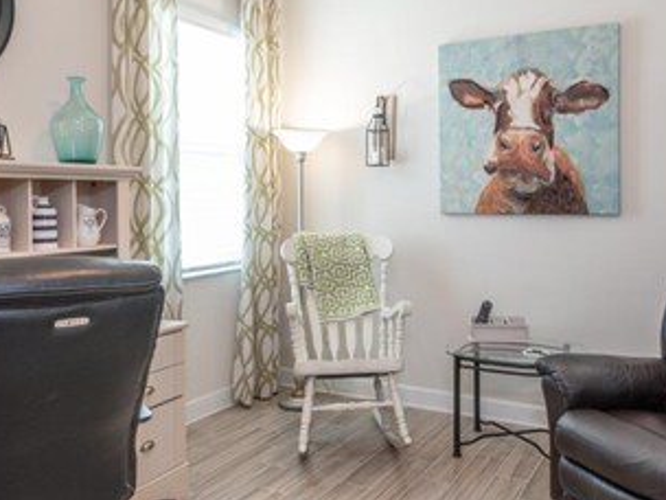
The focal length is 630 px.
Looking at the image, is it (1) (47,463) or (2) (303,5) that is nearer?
(1) (47,463)

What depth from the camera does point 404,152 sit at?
12.2 feet

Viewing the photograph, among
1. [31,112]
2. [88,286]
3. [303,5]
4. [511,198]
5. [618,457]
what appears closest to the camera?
[88,286]

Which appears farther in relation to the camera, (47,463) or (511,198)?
(511,198)

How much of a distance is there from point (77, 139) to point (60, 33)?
570mm

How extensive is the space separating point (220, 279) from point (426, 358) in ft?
4.31

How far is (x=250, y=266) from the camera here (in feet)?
12.7

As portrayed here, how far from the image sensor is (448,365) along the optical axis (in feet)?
12.0

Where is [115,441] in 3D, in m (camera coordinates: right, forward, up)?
(-0.53, 1.65, -0.47)

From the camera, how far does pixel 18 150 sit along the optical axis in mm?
2758

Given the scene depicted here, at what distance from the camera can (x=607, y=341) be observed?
315cm

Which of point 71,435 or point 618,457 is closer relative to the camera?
point 71,435

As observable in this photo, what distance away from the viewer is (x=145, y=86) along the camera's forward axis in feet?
10.4

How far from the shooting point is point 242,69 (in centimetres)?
382

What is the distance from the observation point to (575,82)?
3.10 m

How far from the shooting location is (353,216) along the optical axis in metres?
3.93

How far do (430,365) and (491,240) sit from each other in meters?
0.84

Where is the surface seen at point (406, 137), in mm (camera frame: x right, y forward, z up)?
(454, 3690, 682)

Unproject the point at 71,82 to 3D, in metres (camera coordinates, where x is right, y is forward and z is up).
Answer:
(-1.08, 2.72, 0.71)

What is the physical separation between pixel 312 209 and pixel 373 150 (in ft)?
2.09

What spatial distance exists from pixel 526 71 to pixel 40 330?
8.93ft

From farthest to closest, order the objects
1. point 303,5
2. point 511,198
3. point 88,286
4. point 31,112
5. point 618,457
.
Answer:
point 303,5 > point 511,198 > point 31,112 > point 618,457 > point 88,286

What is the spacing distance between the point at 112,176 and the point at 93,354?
137 cm
